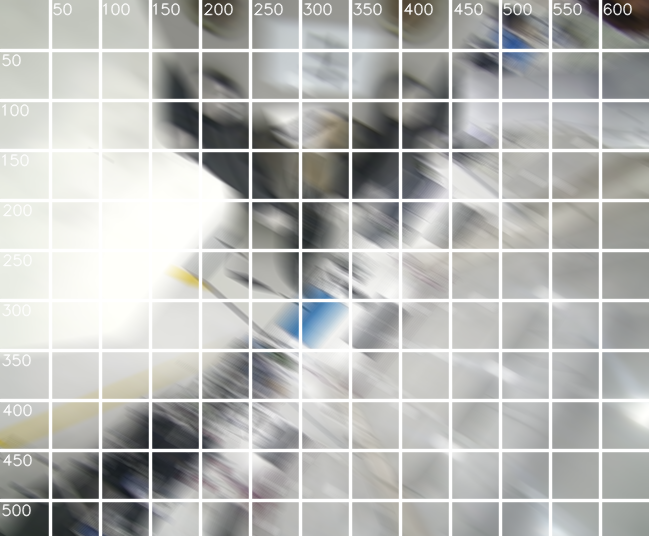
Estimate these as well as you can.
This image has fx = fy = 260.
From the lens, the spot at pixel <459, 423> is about 3.53 m away.
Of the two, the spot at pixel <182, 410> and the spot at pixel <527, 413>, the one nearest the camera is the spot at pixel <527, 413>.
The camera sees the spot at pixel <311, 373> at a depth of 6.64 m.
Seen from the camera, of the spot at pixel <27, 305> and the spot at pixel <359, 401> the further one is the spot at pixel <359, 401>.
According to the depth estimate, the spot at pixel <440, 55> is 0.06 m from the camera.
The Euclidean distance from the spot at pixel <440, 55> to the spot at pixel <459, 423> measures 4.56 m.
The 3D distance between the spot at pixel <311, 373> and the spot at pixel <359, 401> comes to 1.38 m.
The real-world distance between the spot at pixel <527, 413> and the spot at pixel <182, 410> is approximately 5.61 m.
